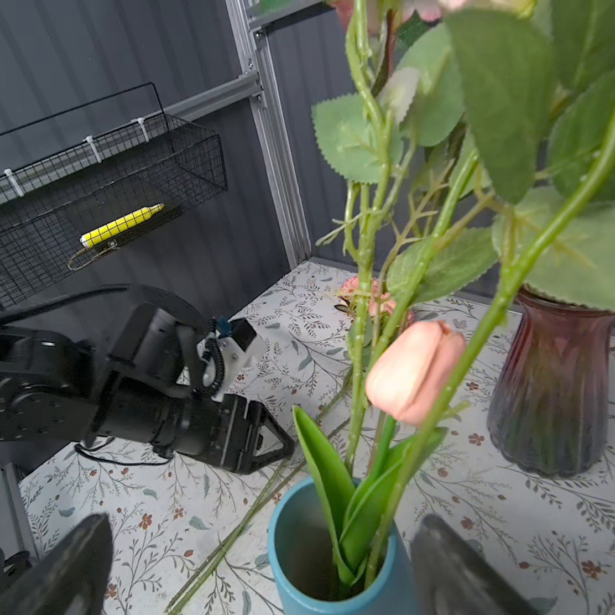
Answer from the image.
| TCP to the vase near (549, 397) along tool axis | 8.4 inches |
| the pale rose near (409, 374) left-right relation to gripper | right |
| end effector to the pale rose near (409, 374) axial | 2.9 inches |
| required lateral move for the vase near (549, 397) | right |
